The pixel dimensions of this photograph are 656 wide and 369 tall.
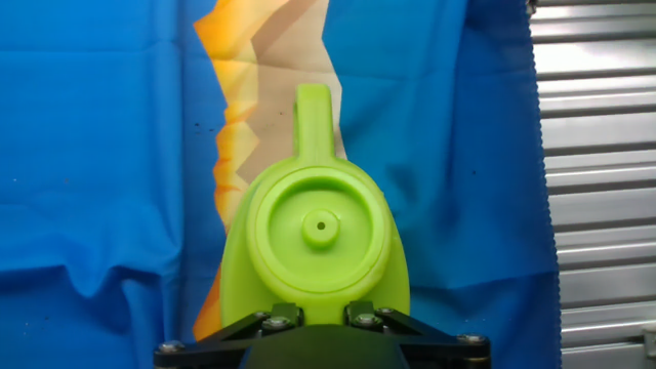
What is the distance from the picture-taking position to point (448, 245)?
17.71 inches

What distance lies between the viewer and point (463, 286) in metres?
0.450

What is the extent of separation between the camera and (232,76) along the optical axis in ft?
1.501

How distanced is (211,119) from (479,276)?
11.93 inches

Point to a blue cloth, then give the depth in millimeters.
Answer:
(103, 154), 446 millimeters

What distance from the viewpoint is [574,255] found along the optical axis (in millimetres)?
472

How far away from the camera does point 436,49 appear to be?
454 millimetres

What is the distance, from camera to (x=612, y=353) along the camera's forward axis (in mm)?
469

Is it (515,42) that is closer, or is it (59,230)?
(59,230)

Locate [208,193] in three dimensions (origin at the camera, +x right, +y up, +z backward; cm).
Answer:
(-11.9, -1.2, -45.0)

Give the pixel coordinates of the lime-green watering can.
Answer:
[319,236]

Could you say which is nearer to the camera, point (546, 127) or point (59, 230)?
point (59, 230)

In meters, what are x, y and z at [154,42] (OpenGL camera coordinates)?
(-0.170, 0.133, -0.448)

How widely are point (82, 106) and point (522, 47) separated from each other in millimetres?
440

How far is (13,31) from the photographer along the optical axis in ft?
1.475

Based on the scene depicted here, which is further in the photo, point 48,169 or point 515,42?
point 515,42

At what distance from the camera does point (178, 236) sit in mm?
412

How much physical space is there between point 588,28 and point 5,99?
58.9 cm

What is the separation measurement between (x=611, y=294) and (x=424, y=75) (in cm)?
29.2
